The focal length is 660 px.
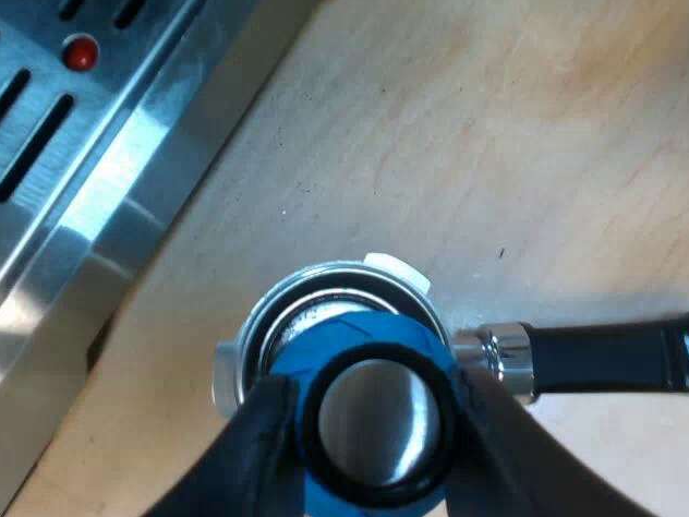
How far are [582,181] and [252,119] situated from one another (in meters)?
0.125

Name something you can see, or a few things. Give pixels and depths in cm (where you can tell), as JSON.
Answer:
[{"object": "metal holder", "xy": [325, 285], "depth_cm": 18.1}, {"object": "blue tamper", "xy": [358, 336]}]

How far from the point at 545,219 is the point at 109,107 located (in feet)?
0.500

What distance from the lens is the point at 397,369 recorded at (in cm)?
9.7

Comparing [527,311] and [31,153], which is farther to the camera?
[527,311]

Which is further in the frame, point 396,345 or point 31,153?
point 31,153

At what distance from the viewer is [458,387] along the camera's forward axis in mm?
106

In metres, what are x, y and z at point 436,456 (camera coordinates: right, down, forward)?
(0.013, 0.028, 0.094)

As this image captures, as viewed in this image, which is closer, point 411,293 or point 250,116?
point 411,293

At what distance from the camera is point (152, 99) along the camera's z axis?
19.7 centimetres

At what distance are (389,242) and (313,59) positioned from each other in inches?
3.02

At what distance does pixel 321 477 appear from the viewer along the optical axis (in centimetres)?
9.5

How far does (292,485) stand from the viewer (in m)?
0.109

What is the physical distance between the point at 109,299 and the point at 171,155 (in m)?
0.050

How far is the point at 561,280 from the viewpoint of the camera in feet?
0.782

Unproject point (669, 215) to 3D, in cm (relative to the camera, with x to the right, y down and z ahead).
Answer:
(11.9, -1.6, 24.1)

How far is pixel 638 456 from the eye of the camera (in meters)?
0.227

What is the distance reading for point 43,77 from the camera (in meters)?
0.197
